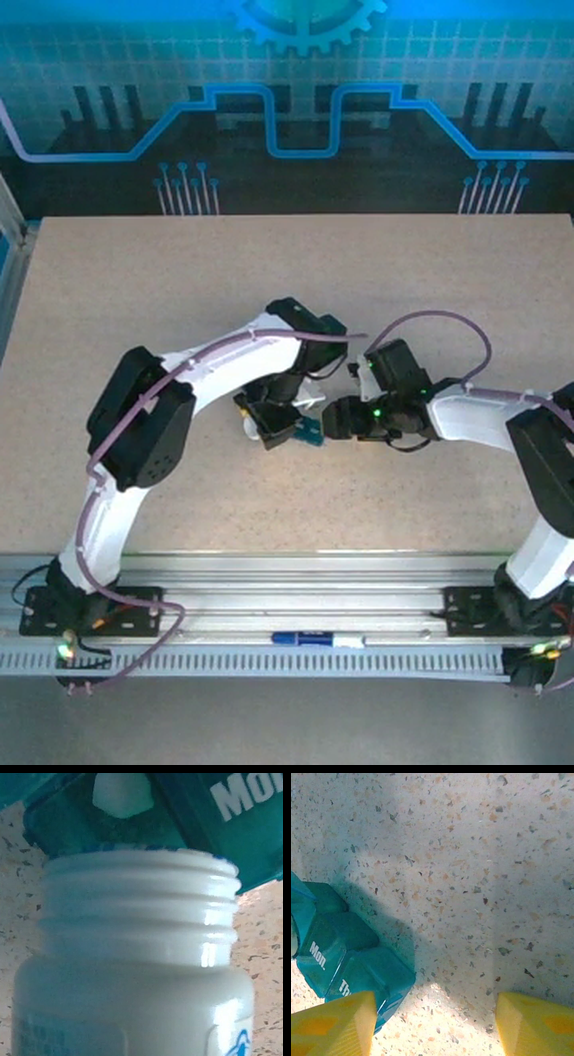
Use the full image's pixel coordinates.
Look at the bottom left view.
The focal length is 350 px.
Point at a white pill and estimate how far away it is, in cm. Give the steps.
Location: (123, 788)
Opposite edges: (93, 804), (146, 777)
Span in the image = √((146 − 93)² + (804 − 777)²) = 59 px
Physical span ≈ 1.1 cm
Depth = focal length × physical span / span in the image = 350 × 1.1 / 59 = 6.5 cm
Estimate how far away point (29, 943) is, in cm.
12.2
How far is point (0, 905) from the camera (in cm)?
11.2
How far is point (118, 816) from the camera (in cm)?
6.8
